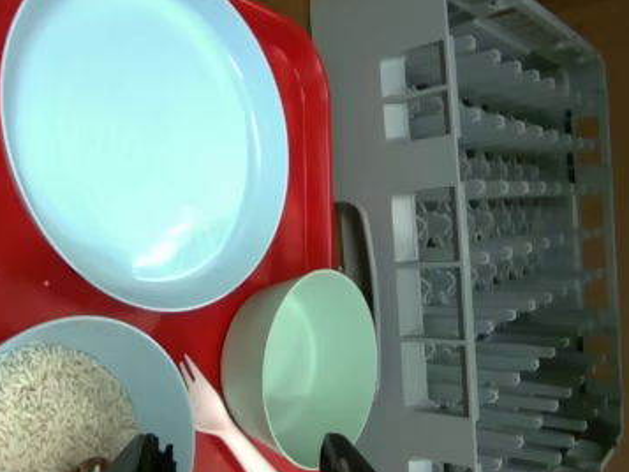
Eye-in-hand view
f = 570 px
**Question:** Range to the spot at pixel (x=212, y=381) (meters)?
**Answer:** 0.326 meters

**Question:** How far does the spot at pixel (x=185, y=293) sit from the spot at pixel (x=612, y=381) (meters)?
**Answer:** 0.670 meters

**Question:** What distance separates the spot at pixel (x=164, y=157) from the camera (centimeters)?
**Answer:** 30.8 centimeters

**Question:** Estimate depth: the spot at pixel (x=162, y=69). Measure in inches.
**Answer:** 12.2 inches

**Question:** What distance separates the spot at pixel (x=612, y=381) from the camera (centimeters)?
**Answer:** 77.3 centimeters

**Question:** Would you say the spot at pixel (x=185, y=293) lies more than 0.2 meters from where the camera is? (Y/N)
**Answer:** Y

